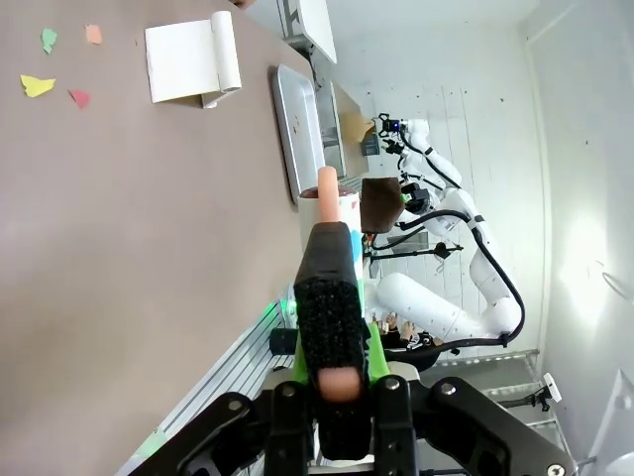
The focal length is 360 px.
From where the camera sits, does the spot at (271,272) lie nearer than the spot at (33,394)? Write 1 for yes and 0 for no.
0
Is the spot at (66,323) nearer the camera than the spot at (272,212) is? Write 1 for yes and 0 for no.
1
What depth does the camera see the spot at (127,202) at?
Roughly 334 mm.
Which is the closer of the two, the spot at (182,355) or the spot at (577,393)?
The spot at (182,355).
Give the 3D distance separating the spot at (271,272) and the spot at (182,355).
Roughly 308 mm.
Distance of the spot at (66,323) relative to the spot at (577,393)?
Roughly 3920 mm.
